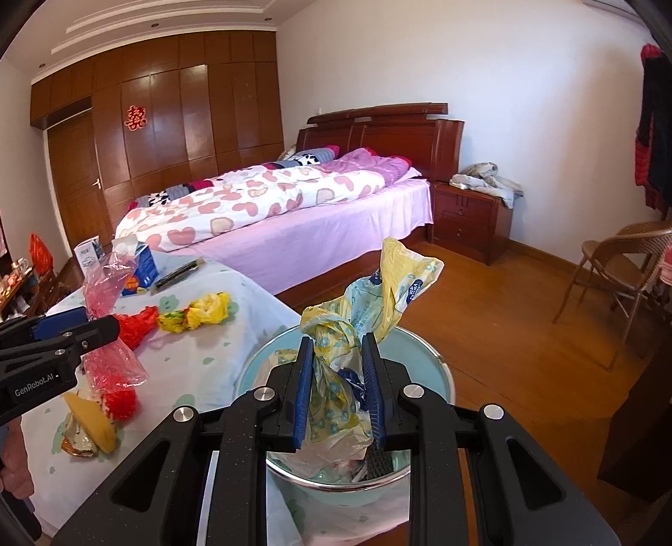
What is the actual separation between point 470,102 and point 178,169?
129.91 inches

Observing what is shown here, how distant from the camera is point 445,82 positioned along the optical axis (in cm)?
160.8

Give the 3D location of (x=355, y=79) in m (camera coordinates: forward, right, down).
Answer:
(2.263, 0.209, -2.019)

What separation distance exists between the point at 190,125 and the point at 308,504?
12.364 feet

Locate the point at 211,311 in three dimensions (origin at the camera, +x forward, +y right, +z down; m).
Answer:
(0.290, -0.147, 0.045)

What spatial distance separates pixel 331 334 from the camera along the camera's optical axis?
0.121 metres

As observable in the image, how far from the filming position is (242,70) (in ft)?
9.102

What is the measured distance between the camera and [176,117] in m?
2.513

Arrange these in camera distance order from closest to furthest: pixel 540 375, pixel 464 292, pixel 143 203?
1. pixel 540 375
2. pixel 464 292
3. pixel 143 203

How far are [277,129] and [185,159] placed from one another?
1444mm

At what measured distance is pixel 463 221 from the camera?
1.668 meters

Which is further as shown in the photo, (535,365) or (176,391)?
(535,365)

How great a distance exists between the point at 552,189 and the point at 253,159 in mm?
3571

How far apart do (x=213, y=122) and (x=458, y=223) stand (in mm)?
3194

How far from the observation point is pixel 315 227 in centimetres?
127.5

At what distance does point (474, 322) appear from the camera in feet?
3.831

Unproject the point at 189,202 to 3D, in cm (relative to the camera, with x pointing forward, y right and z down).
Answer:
(131.0, -82.0, -39.7)

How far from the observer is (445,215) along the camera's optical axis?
1.770 metres

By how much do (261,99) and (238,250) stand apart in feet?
10.701

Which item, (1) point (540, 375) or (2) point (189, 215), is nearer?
(1) point (540, 375)

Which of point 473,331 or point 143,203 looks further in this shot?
point 143,203

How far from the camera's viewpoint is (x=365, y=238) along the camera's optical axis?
151.8cm

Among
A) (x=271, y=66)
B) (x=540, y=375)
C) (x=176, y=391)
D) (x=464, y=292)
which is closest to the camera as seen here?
(x=176, y=391)
